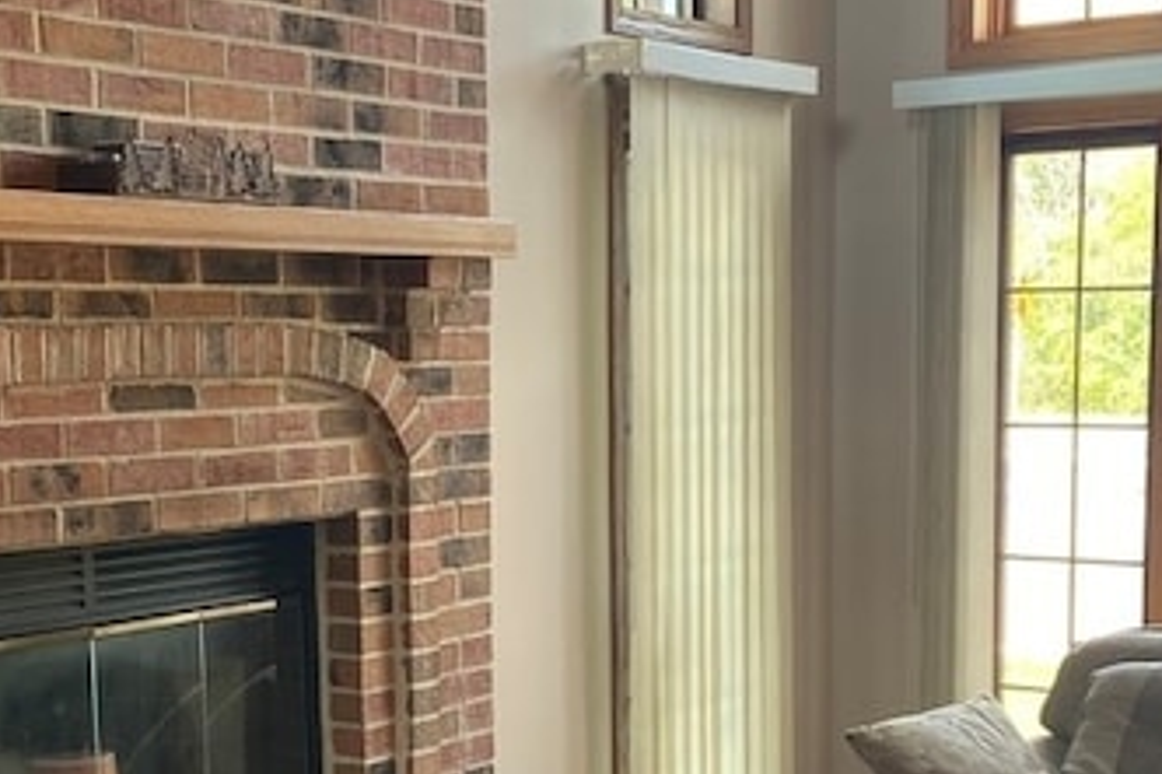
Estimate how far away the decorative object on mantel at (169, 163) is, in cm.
339.5
